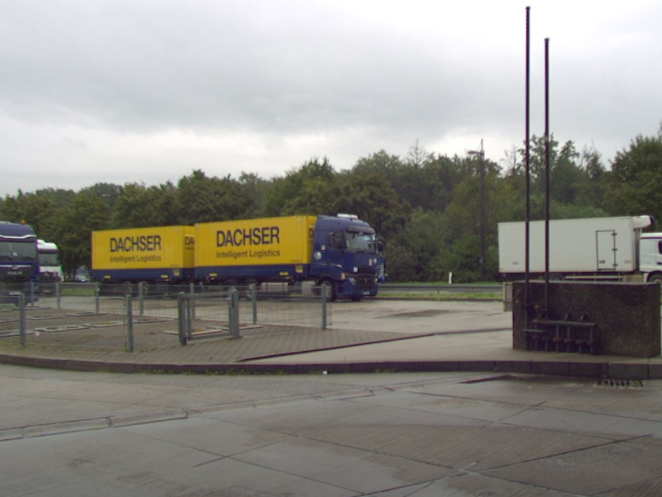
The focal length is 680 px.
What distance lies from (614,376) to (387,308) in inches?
714

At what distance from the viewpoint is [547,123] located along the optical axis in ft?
33.2

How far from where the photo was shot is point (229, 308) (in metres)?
12.7

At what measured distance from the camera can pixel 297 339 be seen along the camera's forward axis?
13.0 meters

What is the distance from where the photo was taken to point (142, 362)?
10544 mm

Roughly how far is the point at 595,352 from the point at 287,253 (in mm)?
23744

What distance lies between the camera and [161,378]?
32.1 feet

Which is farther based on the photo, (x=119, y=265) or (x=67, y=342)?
(x=119, y=265)

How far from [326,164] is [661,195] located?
87.9ft

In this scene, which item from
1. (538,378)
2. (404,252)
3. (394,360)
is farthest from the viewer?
(404,252)

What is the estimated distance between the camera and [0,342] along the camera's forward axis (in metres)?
13.1

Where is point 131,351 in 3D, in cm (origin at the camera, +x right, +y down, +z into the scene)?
(-325, 164, 1129)

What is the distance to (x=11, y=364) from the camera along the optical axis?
11599mm

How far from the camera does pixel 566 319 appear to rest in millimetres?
9987

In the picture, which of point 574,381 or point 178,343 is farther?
point 178,343

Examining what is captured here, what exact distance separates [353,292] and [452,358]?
2060cm

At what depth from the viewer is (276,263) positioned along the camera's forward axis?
3295 cm

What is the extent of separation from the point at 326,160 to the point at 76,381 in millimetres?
48203

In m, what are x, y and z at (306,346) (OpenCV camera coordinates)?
(-0.42, 1.66, 11.91)

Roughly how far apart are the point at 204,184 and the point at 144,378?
5729 centimetres

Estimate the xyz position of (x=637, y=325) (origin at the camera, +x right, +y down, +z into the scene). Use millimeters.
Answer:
(4338, 1058, 9282)

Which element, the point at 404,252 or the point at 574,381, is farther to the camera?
the point at 404,252

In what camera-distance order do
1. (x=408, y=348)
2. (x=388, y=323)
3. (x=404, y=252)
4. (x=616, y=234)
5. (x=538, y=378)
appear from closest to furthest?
(x=538, y=378) → (x=408, y=348) → (x=388, y=323) → (x=616, y=234) → (x=404, y=252)
